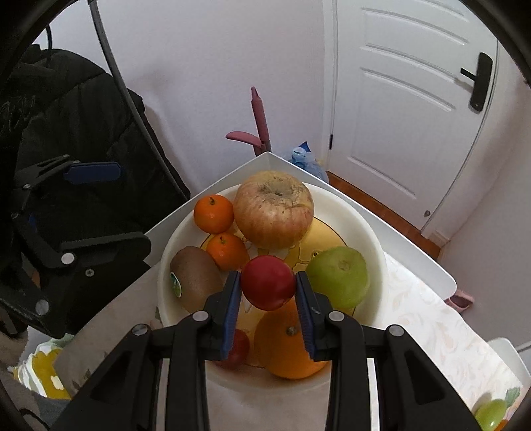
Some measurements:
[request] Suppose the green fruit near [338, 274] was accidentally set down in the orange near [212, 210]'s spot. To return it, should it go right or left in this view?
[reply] right
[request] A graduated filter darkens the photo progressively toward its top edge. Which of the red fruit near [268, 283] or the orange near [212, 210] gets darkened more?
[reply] the orange
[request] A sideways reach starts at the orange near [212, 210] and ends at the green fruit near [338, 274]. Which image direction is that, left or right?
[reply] right
